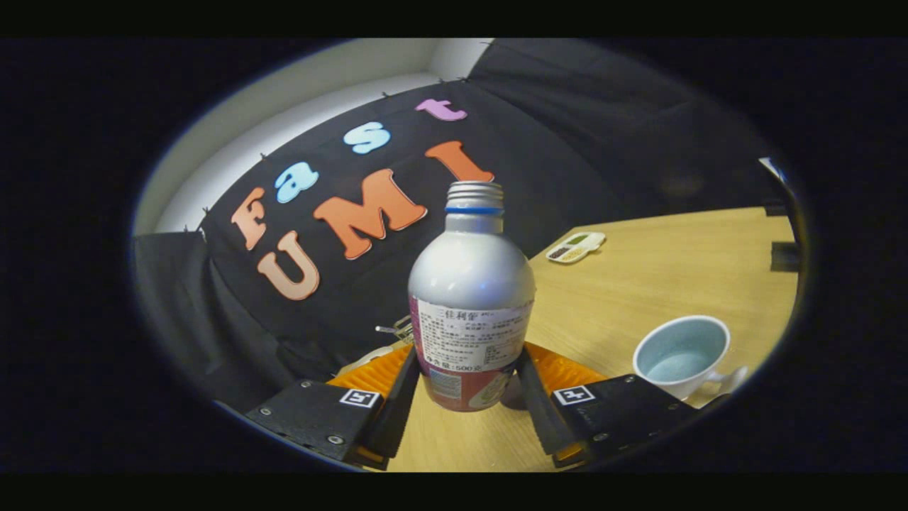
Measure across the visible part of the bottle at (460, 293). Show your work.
True size ~ 5.7 cm
Edges: (409, 282), (530, 309)
Apparent size = sqrt((530 - 409)**2 + (309 - 282)**2) = 124 px
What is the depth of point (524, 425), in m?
0.187
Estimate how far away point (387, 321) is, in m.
0.829
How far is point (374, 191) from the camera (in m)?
0.766
